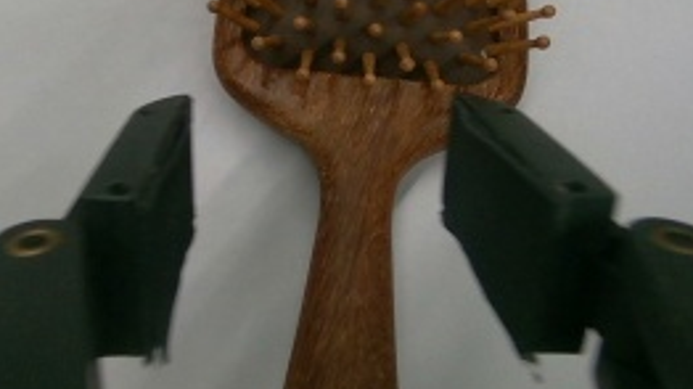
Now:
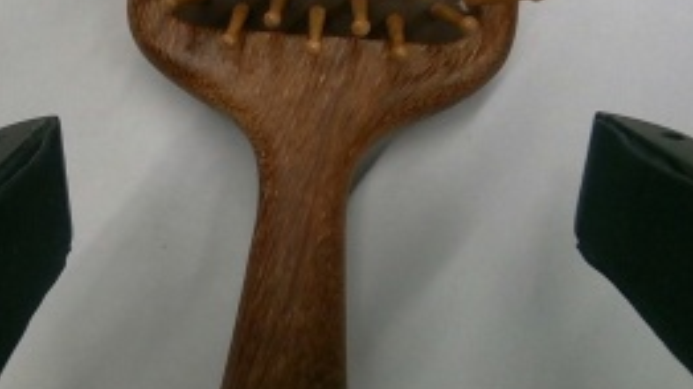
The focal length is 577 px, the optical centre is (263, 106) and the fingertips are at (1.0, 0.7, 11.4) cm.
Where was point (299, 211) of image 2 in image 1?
[355, 214]
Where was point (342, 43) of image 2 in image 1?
[387, 83]
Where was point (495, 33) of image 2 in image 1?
[510, 77]
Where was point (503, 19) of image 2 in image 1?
[516, 67]
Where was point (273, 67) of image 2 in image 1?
[332, 100]
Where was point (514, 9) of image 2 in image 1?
[525, 57]
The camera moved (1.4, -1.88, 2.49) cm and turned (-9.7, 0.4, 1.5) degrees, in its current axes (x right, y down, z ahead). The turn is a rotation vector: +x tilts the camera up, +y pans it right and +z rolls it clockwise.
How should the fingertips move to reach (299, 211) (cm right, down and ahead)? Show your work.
Match in image 1: (355, 214)
Lens distortion: small
Without the rotation = (355, 214) rotated by (9.7, -0.4, -1.5) degrees = (351, 113)
Parallax in y = 113 - 211 = -98 px
Pixels from centre = 113 - 106 = 7 px
Depth = (focal length · move down - pixels from centre · move ahead) / parallax = (577 · (-1.88) - 7 · 2.49) / (-98) = (-1084.76 - 17.43) / (-98) = -1102.19 / (-98) = 11.2 cm
Right of the camera = (x - centre x) · depth / focal length = (299 - 263) · 11.2 / 577 = 0.7 cm
Down from the camera = (y - centre y) · depth / focal length = (211 - 106) · 11.2 / 577 = 2.0 cm
Offset = (right, down, depth) - fingertips = (0.7, 2.0, 11.2) - (1.0, 0.7, 11.4) = (-0.3, 1.3, -0.2) cm
Would closing now pinch that exact spot? maybe
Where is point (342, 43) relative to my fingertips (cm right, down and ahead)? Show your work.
Match in image 1: (387, 83)
Lens distortion: small
Without the rotation = (387, 83) rotated by (9.7, -0.4, -1.5) degrees = (383, -20)
Parallax in y = -20 - 43 = -63 px
Pixels from centre = -20 - 106 = -126 px
Depth = (focal length · move down - pixels from centre · move ahead) / parallax = (577 · (-1.88) - (-126) · 2.49) / (-63) = (-1084.76 - (-313.74)) / (-63) = -771.02 / (-63) = 12.2 cm
Right of the camera = (x - centre x) · depth / focal length = (342 - 263) · 12.2 / 577 = 1.7 cm
Down from the camera = (y - centre y) · depth / focal length = (43 - 106) · 12.2 / 577 = -1.3 cm
Offset = (right, down, depth) - fingertips = (1.7, -1.3, 12.2) - (1.0, 0.7, 11.4) = (0.7, -2.0, 0.8) cm
Would closing now pinch that exact spot? maybe
